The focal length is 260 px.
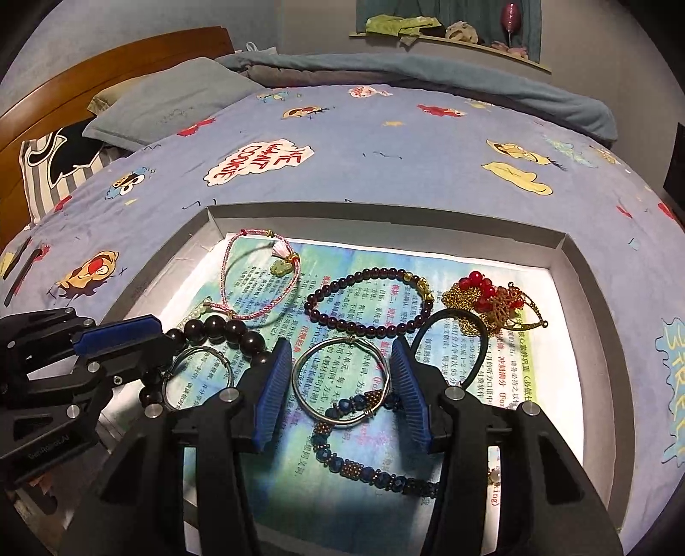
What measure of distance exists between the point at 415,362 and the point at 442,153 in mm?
324

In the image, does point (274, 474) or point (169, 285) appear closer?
point (274, 474)

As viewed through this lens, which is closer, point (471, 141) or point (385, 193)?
point (385, 193)

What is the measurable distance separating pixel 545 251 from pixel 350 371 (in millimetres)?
158

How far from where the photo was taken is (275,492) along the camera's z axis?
3.34 inches

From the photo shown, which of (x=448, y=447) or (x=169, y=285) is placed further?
(x=169, y=285)

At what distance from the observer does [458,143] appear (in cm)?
34.9

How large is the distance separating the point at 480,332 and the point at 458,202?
146mm

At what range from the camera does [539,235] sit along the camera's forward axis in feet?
0.47

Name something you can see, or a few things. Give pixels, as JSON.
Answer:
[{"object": "blue bead bracelet", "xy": [364, 468]}, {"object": "silver wire bangle", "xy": [341, 383]}]

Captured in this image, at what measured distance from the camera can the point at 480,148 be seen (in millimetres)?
336

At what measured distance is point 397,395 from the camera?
113 mm

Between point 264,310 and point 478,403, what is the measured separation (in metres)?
0.13

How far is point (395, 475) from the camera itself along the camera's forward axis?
8.8cm

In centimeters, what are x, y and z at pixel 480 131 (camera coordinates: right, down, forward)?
(28.0, -29.6, 40.7)

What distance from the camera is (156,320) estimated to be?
13.1 cm

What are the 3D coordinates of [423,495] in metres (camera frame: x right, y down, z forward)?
(0.035, 0.089, 0.078)

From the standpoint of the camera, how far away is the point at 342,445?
10.0 centimetres
